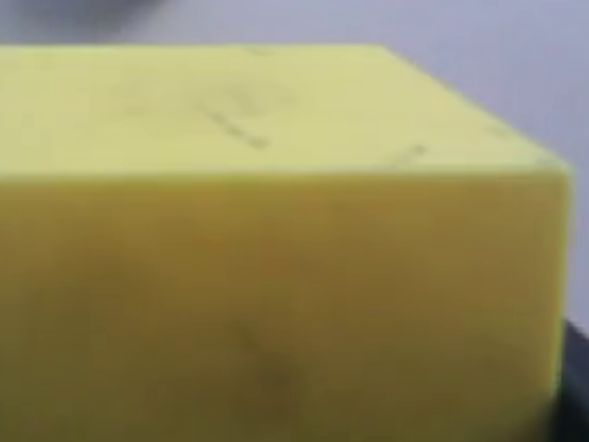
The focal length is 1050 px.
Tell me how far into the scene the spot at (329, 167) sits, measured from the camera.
8.9 cm
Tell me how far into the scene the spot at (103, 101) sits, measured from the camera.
10.7 cm
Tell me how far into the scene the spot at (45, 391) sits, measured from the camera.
8.9 cm
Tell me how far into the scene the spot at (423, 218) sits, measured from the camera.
9.1 cm
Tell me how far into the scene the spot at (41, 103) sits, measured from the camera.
10.6 cm
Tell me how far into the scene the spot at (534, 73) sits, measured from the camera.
40.7 cm
